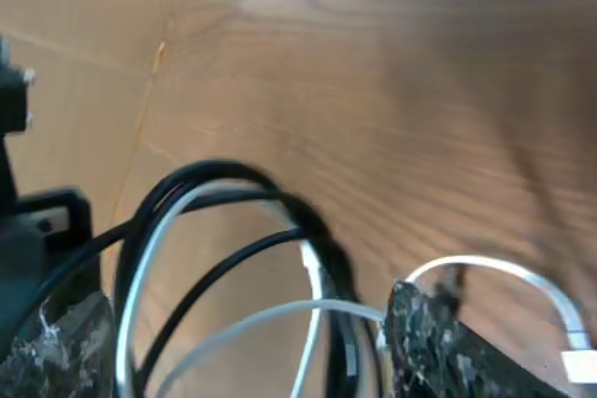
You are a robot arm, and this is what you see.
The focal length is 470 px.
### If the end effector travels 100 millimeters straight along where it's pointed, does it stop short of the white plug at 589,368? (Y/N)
N

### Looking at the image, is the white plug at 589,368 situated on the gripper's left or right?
Aligning the TCP with the white plug at 589,368 requires a shift to the right.

